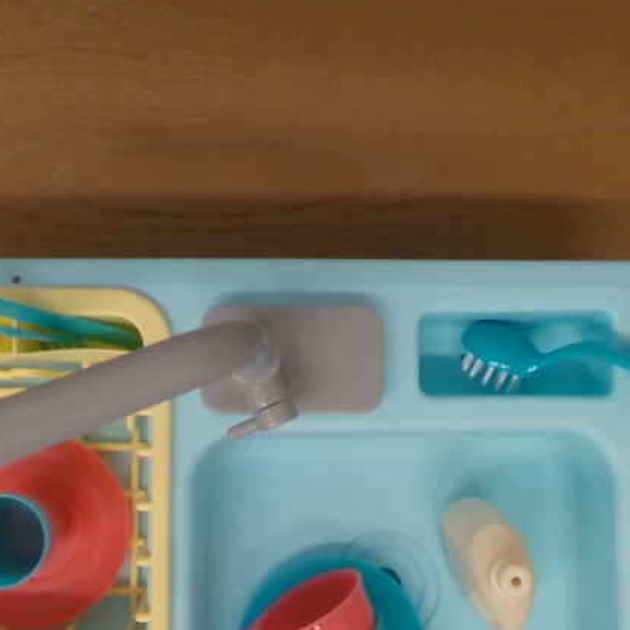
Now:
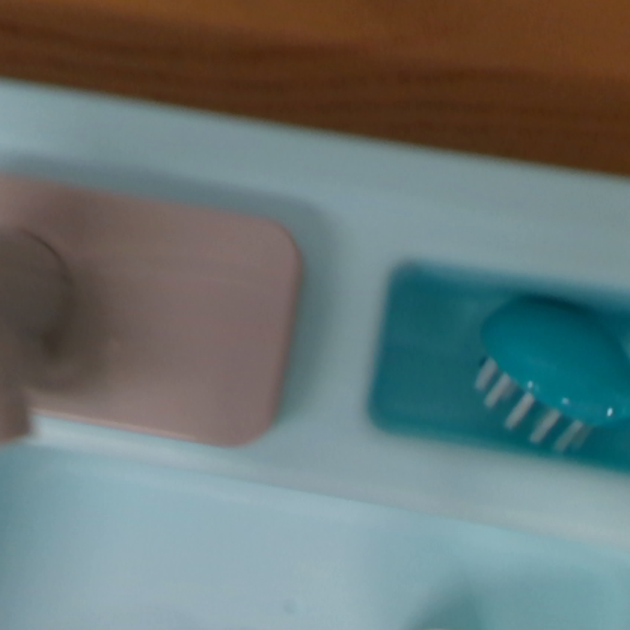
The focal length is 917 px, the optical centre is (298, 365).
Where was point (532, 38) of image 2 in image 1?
[447, 178]
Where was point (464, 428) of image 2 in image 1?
[462, 390]
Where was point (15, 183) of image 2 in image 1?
[249, 310]
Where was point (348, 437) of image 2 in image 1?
[414, 401]
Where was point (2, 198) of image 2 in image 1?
[244, 318]
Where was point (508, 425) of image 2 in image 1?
[483, 384]
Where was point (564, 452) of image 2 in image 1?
[511, 393]
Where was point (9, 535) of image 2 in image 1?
[225, 496]
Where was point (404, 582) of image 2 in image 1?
[439, 481]
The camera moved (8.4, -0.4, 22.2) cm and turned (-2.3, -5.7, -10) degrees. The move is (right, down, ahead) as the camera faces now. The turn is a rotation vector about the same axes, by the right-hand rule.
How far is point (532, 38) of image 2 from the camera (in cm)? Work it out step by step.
Match in image 1: (447, 178)
Lens distortion: small
Without the rotation = (447, 178) rotated by (2.3, 5.7, 10) degrees = (579, 172)
Parallax in y = 172 - 38 = 134 px
Pixels from centre = 172 - 365 = -193 px
Depth = (focal length * move down - pixels from centre * move ahead) / parallax = (917 * (-0.4) - (-193) * 22.2) / 134 = (-366.8 - (-4284.6)) / 134 = 3917.8 / 134 = 29.2 cm
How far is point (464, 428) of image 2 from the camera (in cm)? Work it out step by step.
Match in image 1: (462, 390)
Lens distortion: small
Without the rotation = (462, 390) rotated by (2.3, 5.7, 10) degrees = (554, 390)
Parallax in x = 554 - 464 = 90 px
Pixels from centre = 554 - 298 = 256 px
Depth = (focal length * move right - pixels from centre * move ahead) / parallax = (917 * 8.4 - 256 * 22.2) / 90 = (7702.8 - 5683.2) / 90 = 2019.6 / 90 = 22.4 cm
